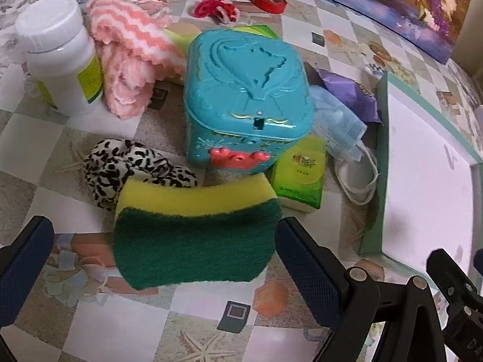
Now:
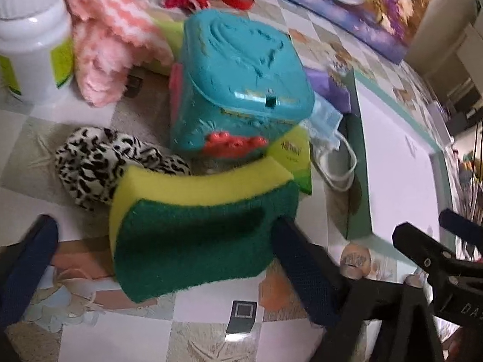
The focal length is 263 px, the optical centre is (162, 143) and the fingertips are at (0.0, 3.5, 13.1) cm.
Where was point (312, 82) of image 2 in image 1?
[336, 91]
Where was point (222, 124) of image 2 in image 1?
[219, 142]
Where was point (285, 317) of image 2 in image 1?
[278, 324]
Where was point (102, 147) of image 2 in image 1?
[115, 159]
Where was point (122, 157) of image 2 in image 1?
[131, 168]
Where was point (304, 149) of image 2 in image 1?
[317, 161]
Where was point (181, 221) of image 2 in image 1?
[166, 227]
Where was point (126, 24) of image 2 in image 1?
[145, 44]
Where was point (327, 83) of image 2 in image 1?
[354, 90]
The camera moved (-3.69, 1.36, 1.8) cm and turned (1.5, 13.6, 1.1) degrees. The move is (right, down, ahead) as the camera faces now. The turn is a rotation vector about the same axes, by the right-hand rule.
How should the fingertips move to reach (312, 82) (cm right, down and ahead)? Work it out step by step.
Match in image 1: (336, 91)
Lens distortion: too large to triangulate
Depth by eye ≈ 23.5 cm
Right of the camera ≈ 15.5 cm
Down from the camera ≈ -6.4 cm
Offset = (right, down, depth) - fingertips = (15.5, -6.4, 23.5) - (0.0, 3.5, 13.1) = (15.5, -9.9, 10.4) cm
Between the fingers? no
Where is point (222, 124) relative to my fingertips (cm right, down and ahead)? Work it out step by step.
Match in image 1: (219, 142)
Lens distortion: small
Without the rotation = (219, 142) rotated by (-1.5, -13.6, -1.1) degrees = (156, 148)
Disparity in x = 156 - 222 = -66 px
Pixels from centre = 156 - 162 = -6 px
Depth = (focal length × move right - pixels from centre × move ahead) / disparity = (263 × (-3.69) - (-6) × 1.8) / (-66) = (-970.47 - (-10.8)) / (-66) = -959.67 / (-66) = 14.5 cm
Right of the camera = (x - centre x) × depth / focal length = (222 - 162) × 14.5 / 263 = 3.3 cm
Down from the camera = (y - centre y) × depth / focal length = (124 - 143) × 14.5 / 263 = -1.0 cm
Offset = (right, down, depth) - fingertips = (3.3, -1.0, 14.5) - (0.0, 3.5, 13.1) = (3.3, -4.5, 1.4) cm
Between the fingers? no
